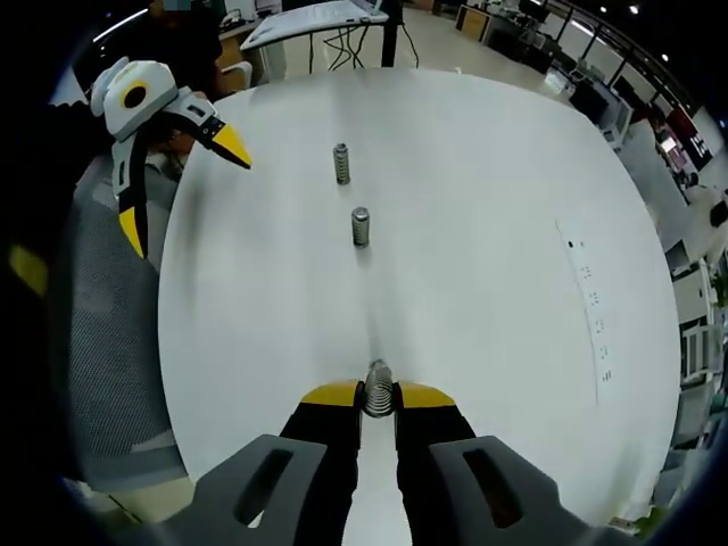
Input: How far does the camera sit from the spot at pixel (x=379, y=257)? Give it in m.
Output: Its depth is about 0.246 meters.
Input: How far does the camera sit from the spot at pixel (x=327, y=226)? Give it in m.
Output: Its depth is about 0.254 meters.
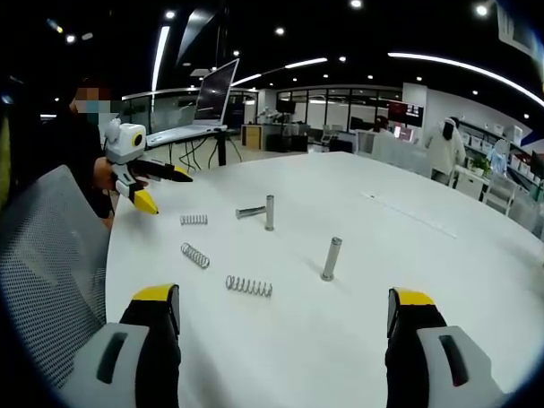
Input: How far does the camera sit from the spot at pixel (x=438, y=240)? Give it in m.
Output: Its depth is about 0.266 meters.
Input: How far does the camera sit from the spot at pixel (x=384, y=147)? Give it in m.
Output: Its depth is about 1.129 meters.
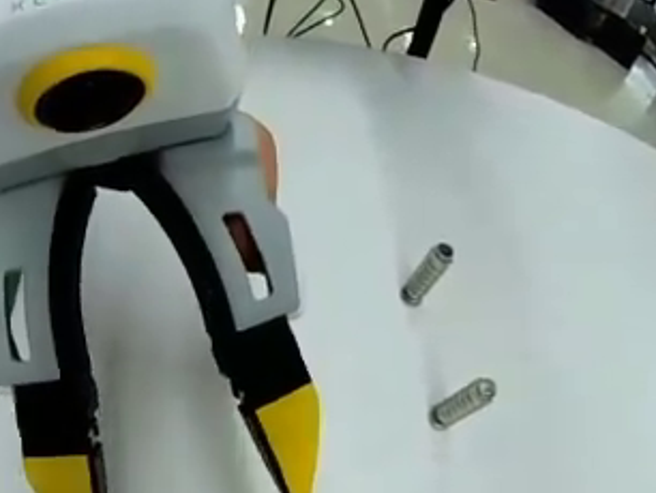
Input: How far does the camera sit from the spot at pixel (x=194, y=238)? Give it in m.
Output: Its depth is about 0.128 meters.
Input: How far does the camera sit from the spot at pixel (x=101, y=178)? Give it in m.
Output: Its depth is about 0.124 meters.
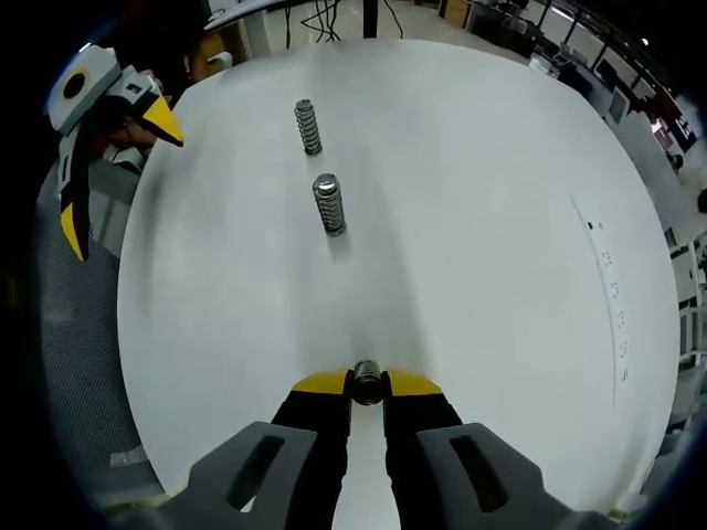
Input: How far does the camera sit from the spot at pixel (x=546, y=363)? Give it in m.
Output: Its depth is about 0.146 meters.
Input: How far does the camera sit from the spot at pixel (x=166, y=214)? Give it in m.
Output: Its depth is about 0.181 meters.
